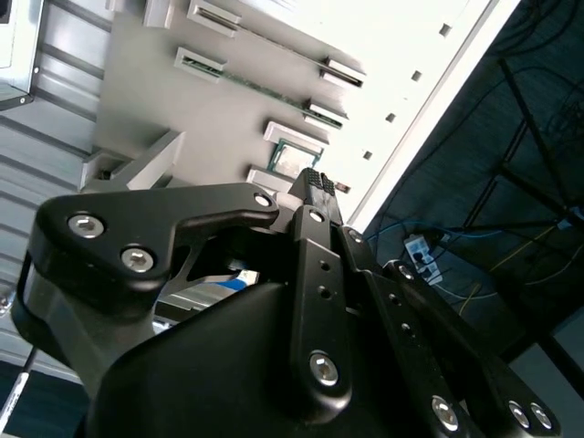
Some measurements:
**Distance of the point at (90, 377) from the lens?**
roughly 7 cm

**Say the depth of the point at (269, 237).**
roughly 11 cm

**The point at (410, 45) — depth?**
roughly 30 cm

